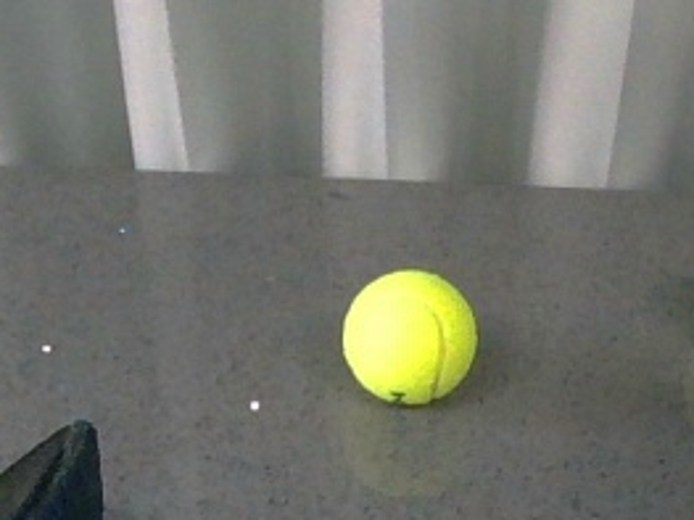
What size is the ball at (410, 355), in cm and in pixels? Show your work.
Real size ≈ 6.6 cm
Opposite edges: (410, 270), (410, 405)
Size in pixels = 405 − 270 = 135 px
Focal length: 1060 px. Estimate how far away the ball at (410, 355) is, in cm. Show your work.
Distance from the camera = focal length × real size / size in pixels = 1060 × 6.6 / 135 = 51.8 cm
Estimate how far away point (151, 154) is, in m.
0.745
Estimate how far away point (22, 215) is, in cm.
68.5
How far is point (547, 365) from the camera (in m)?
0.574
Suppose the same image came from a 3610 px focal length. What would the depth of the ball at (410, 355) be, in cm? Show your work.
Distance from the camera = focal length × real size / size in pixels = 3610 × 6.6 / 135 = 176.5 cm
